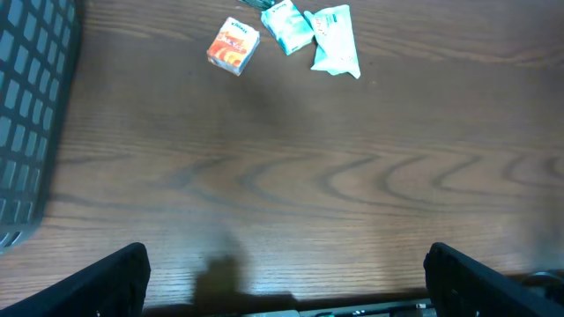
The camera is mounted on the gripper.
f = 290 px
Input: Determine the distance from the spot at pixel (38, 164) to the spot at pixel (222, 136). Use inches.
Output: 8.7 inches
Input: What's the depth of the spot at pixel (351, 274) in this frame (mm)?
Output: 407 millimeters
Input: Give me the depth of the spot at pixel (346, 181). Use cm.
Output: 43.5 centimeters
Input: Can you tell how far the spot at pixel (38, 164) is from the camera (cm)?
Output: 33.3 centimeters
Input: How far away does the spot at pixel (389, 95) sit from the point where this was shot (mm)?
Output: 479 millimeters
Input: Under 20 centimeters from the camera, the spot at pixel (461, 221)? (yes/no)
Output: no
